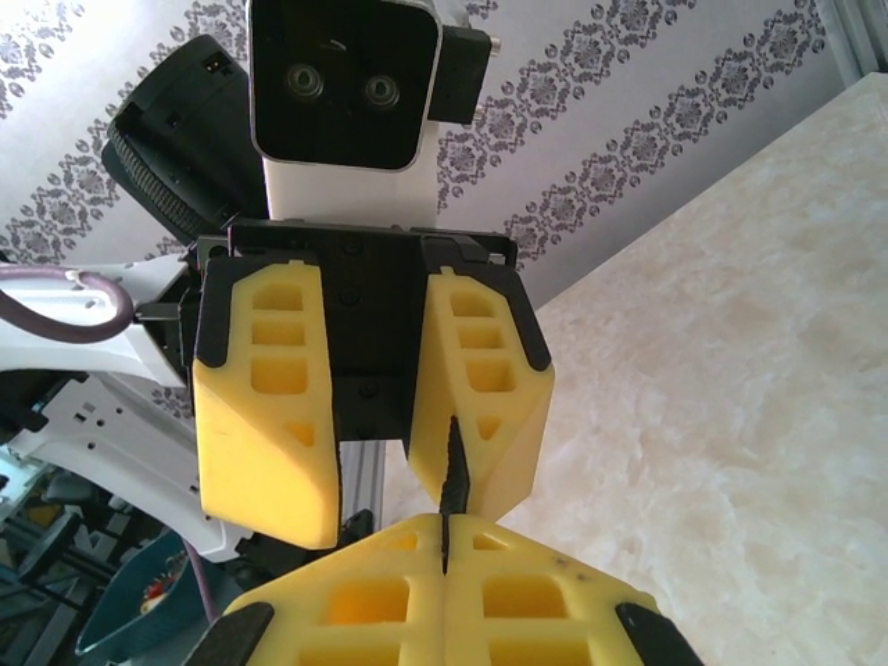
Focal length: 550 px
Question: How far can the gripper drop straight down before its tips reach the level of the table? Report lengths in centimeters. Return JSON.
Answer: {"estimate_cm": 29.1}

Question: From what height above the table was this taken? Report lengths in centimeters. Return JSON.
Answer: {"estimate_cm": 35.2}

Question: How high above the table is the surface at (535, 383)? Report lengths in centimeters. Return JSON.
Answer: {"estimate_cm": 28.3}

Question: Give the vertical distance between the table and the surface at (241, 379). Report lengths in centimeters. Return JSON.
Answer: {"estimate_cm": 33.0}

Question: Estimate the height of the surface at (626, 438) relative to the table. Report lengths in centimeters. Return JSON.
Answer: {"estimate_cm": 0.0}

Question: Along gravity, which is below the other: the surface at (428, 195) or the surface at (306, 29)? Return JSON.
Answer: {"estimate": "surface at (428, 195)"}

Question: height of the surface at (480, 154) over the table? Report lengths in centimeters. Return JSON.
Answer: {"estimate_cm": 19.4}

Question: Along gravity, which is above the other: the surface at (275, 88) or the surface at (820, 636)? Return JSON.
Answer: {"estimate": "surface at (275, 88)"}

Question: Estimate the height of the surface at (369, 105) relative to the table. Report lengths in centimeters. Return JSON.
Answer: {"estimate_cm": 34.6}

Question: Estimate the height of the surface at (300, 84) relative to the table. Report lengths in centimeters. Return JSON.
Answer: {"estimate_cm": 36.0}

